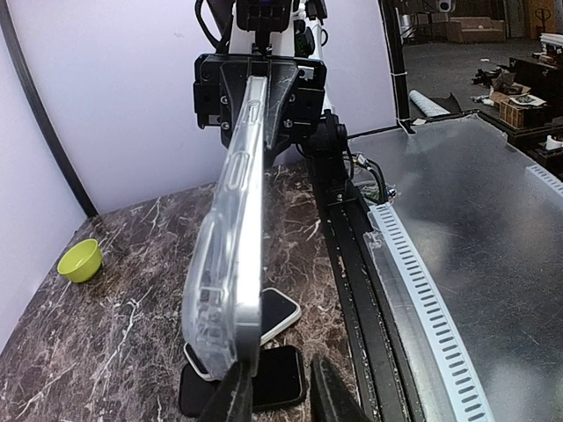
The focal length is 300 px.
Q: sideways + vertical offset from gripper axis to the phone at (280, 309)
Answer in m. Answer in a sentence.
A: Aligning the claw with the phone at (280, 309) in the gripper's frame takes 0.004 m right and 0.177 m down.
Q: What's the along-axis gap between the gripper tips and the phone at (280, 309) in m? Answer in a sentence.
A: Ignoring sideways offset, the phone at (280, 309) is ahead of the fingertips along the tool axis by 0.226 m.
